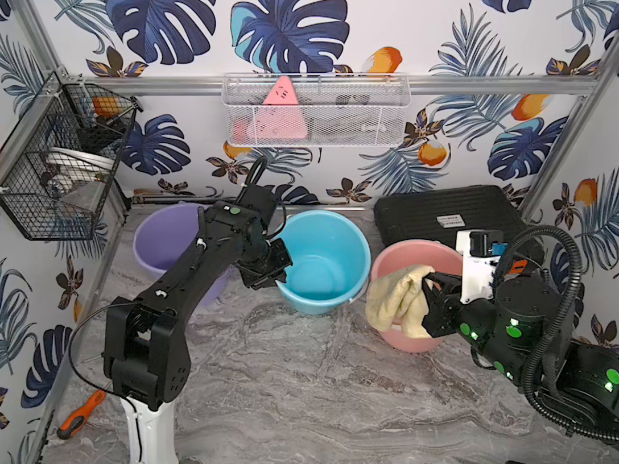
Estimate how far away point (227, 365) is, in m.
0.939
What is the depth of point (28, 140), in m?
0.805
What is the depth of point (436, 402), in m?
0.889
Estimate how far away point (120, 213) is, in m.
1.239
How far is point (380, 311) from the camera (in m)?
0.669
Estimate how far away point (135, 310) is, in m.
0.520
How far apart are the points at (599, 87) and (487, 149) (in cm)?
26.3
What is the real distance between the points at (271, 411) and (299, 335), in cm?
18.6
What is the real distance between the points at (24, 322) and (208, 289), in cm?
49.4
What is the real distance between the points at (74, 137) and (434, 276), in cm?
84.1
